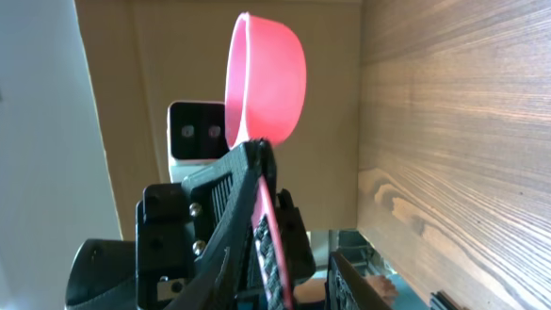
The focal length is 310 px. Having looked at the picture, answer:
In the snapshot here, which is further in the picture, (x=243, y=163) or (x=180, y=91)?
(x=180, y=91)

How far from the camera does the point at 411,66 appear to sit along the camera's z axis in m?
0.639

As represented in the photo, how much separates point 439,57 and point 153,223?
1.875 ft

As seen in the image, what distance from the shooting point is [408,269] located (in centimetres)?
71.2

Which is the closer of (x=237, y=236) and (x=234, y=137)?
(x=237, y=236)

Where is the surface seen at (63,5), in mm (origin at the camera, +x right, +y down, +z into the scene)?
(-1318, -932, 1898)

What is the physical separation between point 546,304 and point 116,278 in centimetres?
50.7

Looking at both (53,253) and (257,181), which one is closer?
(257,181)

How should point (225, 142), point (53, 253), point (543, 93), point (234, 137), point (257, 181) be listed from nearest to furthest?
point (257, 181), point (234, 137), point (225, 142), point (543, 93), point (53, 253)

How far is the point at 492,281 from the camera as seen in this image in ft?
1.546

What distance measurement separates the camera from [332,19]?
2.724 ft

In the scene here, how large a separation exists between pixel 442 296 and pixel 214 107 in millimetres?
608

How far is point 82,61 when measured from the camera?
77.99 inches

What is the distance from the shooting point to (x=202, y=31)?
31.87 inches

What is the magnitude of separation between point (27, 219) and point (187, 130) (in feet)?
8.510

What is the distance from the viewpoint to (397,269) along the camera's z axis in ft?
2.485

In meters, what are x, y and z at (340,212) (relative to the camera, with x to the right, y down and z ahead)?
(0.209, 0.185, 0.980)

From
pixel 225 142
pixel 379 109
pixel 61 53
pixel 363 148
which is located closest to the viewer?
pixel 225 142

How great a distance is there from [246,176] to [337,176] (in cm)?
85.7

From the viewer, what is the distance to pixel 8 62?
1918 mm

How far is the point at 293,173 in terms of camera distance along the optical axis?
926 mm

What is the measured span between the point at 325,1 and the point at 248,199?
829mm

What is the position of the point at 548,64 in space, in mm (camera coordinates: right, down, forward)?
(332, -110, 362)
